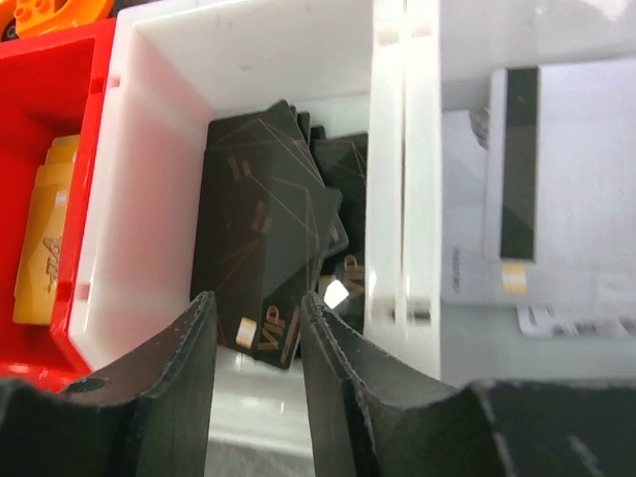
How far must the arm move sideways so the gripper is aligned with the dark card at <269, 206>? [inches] Right 0.2 inches.
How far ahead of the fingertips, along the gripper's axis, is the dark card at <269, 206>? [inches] 2.9 inches.
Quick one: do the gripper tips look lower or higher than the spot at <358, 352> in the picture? Higher.
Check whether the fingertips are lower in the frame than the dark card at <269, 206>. Yes.
